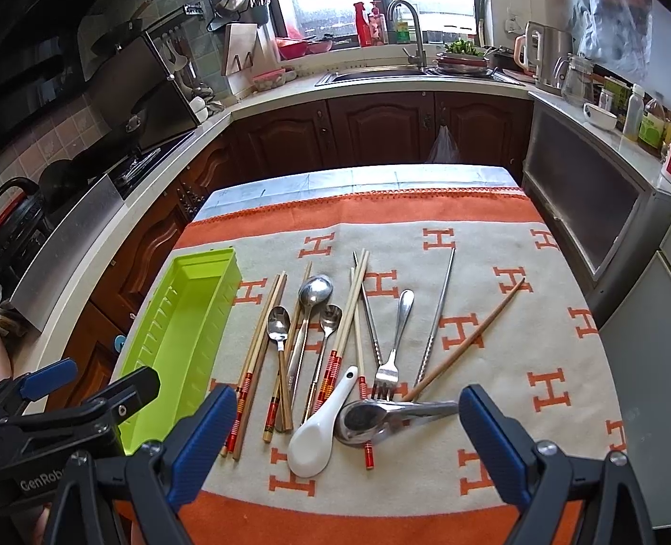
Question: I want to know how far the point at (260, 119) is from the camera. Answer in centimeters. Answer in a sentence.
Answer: The camera sees the point at (260, 119) at a depth of 92.3 centimeters.

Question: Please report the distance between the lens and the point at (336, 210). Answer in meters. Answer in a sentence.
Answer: The camera sees the point at (336, 210) at a depth of 0.470 meters.

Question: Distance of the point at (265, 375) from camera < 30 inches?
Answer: yes

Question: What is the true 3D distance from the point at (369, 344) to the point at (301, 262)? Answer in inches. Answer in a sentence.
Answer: The real-world distance between the point at (369, 344) and the point at (301, 262) is approximately 6.3 inches.

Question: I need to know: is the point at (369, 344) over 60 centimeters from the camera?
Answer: no

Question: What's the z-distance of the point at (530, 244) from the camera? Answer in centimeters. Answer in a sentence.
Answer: The camera is separated from the point at (530, 244) by 35.2 centimeters.

